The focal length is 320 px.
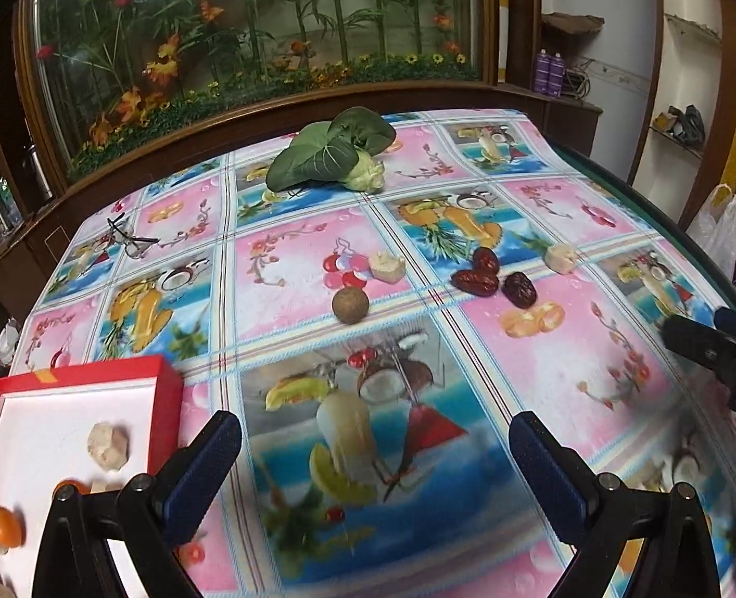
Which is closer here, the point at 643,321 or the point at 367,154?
the point at 643,321

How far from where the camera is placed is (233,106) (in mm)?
886

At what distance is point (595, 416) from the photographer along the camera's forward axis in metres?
0.135

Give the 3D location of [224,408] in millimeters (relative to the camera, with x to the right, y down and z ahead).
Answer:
(-80, 59, 158)

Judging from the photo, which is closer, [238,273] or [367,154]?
[238,273]

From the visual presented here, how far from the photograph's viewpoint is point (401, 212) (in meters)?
0.280

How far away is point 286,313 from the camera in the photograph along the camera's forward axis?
0.203 metres

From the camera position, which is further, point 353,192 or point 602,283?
point 353,192

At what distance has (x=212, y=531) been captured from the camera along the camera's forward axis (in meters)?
0.109

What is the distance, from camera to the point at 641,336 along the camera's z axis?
166mm

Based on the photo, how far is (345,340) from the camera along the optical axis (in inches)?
7.27

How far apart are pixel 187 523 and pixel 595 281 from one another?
0.279 metres

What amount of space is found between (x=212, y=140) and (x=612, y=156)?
1660 millimetres

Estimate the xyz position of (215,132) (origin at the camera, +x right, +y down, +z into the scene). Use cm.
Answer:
(-50.3, -55.7, 87.3)

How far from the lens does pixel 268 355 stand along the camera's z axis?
7.13 inches

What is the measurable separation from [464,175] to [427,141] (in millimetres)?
82

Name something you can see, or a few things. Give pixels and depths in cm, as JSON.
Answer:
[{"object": "brown round fruit", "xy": [351, 305], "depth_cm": 18.3}, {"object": "leafy green vegetable", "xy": [327, 150], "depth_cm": 28.8}, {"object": "red-rimmed white tray", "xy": [166, 384], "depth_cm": 14.6}]

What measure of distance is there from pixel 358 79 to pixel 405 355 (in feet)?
3.662
